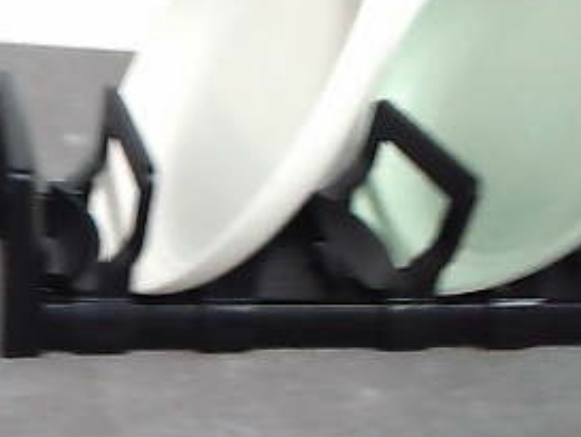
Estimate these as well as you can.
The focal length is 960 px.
distance from the green plate at [554, 56] to the point at [162, 71] (cm):
18
estimated depth of the point at [122, 173] (cm):
48
Euclidean distance the point at [386, 342] to the cream plate at [260, 56] (cm):
14
depth of the cream plate at [260, 56] (cm):
43
the point at [122, 173] to the point at [164, 380] dist (cm):
14
the point at [84, 18] camera distance (cm):
75
